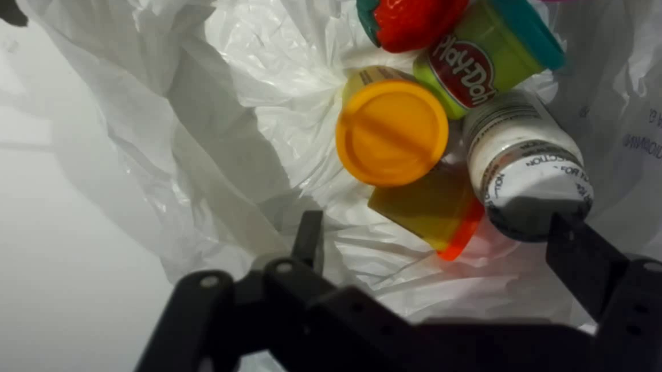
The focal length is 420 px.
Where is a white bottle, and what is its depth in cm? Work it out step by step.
Location: (528, 172)
Endpoints: (475, 194), (571, 138)
Span in pixels = √((571 − 475)² + (194 − 138)²) = 111 px
True span ≈ 4.3 cm
Depth = focal length × true span ÷ span in pixels = 420 × 4.3 ÷ 111 = 16.3 cm
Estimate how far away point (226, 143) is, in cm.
25.8
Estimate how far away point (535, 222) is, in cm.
16.4
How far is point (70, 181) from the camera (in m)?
0.307
